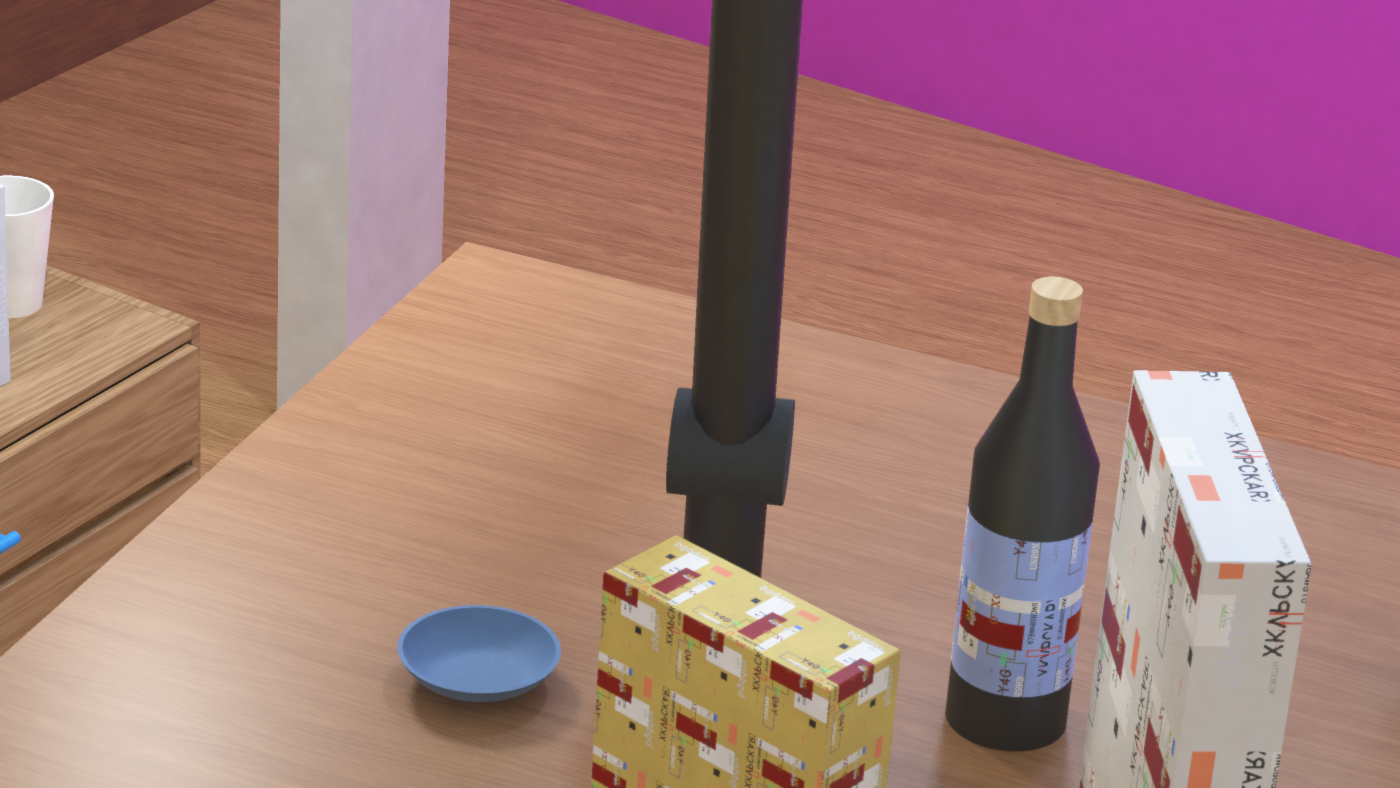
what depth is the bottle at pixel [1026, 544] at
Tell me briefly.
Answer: Around 2.25 meters.
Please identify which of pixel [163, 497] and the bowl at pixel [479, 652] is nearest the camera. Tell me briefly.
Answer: The bowl at pixel [479, 652] is in front.
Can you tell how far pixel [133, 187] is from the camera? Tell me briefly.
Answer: 5.02 meters from the camera.
